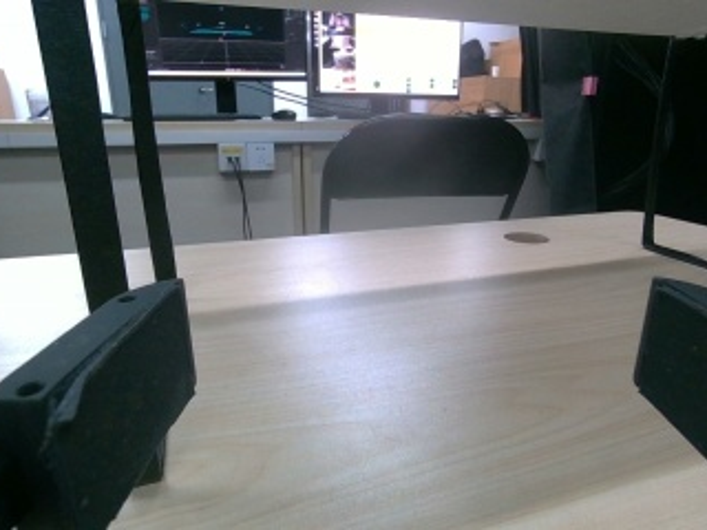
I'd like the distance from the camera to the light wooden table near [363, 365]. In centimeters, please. Looks like 27 centimeters.
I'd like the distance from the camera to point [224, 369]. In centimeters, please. Looks like 27 centimeters.
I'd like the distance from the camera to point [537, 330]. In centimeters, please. Looks like 31 centimeters.
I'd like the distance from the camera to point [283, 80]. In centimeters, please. Looks like 181 centimeters.
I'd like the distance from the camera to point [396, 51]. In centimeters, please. Looks like 180 centimeters.
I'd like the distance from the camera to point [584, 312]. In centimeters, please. Looks like 34 centimeters.
